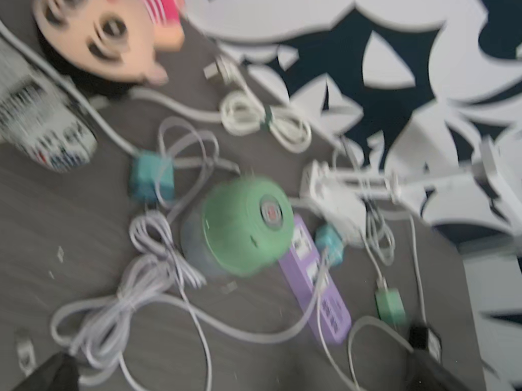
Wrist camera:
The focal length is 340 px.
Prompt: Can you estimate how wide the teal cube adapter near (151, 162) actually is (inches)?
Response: 1.8in.

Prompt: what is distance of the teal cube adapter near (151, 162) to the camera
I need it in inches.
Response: 14.3in.

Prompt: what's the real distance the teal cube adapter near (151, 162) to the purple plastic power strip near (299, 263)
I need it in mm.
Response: 227mm.

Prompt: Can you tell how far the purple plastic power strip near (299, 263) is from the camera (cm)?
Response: 44.3cm.

